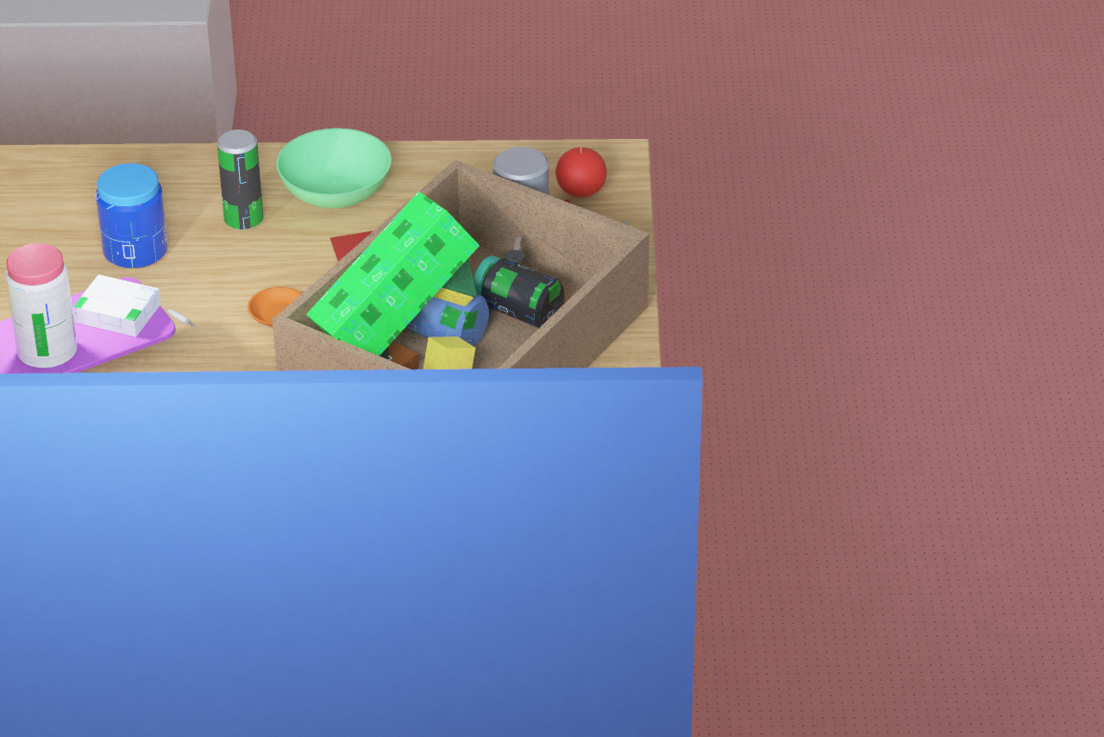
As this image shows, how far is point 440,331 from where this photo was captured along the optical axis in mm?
3908

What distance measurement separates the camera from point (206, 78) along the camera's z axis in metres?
5.25

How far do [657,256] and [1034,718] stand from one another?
3.969 ft

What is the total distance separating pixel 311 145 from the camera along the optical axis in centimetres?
424.5

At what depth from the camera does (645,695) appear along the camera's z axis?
11.057 ft

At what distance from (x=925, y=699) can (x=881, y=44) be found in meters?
1.71

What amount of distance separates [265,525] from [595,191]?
1112 millimetres

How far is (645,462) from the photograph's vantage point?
315.6 centimetres

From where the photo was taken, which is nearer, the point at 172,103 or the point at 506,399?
the point at 506,399

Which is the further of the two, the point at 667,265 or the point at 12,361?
the point at 667,265

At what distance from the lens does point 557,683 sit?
3.36 m

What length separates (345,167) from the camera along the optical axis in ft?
13.94

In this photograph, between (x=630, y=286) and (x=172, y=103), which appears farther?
(x=172, y=103)

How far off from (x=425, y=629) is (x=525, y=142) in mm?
1169

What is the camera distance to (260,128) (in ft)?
18.34

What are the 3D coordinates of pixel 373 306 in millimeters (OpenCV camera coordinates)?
(-219, -76, 3784)

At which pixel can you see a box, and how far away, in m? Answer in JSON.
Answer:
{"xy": [394, 277], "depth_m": 3.784}

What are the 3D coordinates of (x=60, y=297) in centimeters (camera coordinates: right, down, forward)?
(-58.3, -8.5, 366.8)

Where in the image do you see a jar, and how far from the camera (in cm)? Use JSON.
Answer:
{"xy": [518, 290], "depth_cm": 394.6}
